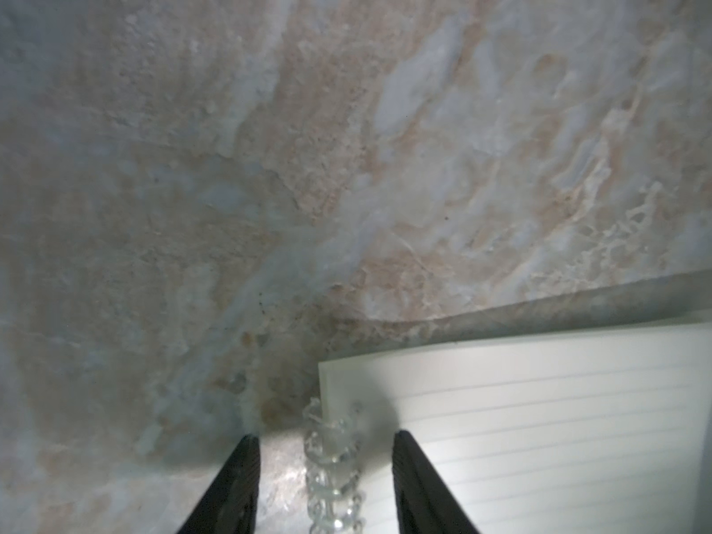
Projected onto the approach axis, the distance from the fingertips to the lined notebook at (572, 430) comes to 0.9 centimetres.
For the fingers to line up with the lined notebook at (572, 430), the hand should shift 8.9 centimetres right.
